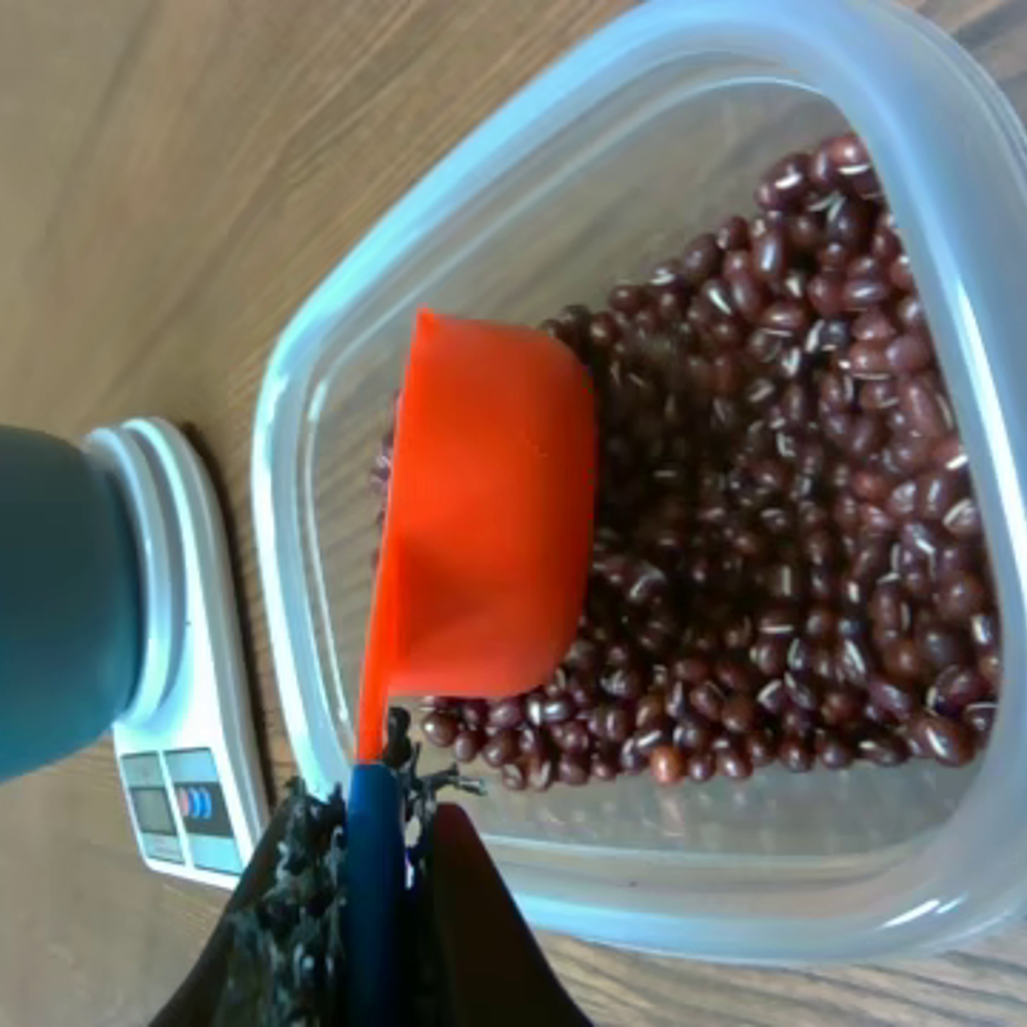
Could you tell me how long the orange scoop is in the real world?
A: 0.8 in
B: 2.2 in
C: 1.3 in
D: 3.7 in
B: 2.2 in
Compute the norm of the vector from the orange scoop located at 489,500 to the blue bowl located at 41,614.
A: 21.1 in
B: 41.1 in
C: 80.2 in
D: 10.8 in
D: 10.8 in
